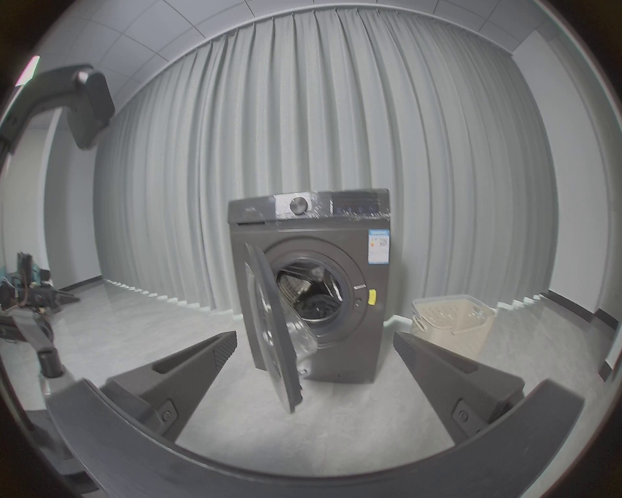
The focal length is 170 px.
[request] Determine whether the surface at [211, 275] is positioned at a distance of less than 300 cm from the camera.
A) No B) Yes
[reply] B) Yes
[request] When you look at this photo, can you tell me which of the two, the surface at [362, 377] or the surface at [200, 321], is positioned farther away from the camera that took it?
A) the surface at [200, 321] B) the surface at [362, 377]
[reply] A) the surface at [200, 321]
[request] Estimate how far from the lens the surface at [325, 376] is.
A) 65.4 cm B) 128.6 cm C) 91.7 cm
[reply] A) 65.4 cm
